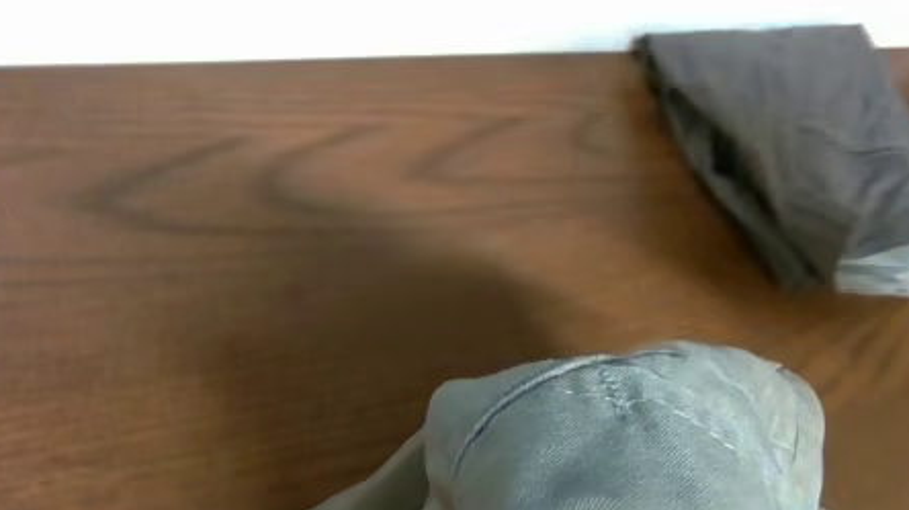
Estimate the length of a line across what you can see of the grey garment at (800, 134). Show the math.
Real size ~ 26.3 cm
Edge pixels: (735, 32), (904, 295)
Size in the image = sqrt((904 - 735)**2 + (295 - 32)**2) = 313 px
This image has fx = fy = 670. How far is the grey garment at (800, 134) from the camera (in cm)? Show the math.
Distance = focal length * real size / size in the image = 670 * 26.3 / 313 = 56.3 cm
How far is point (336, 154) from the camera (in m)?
0.441
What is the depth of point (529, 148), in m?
0.501
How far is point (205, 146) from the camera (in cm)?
41.1
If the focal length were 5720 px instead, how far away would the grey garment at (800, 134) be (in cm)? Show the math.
Distance = focal length * real size / size in the image = 5720 * 26.3 / 313 = 480.6 cm
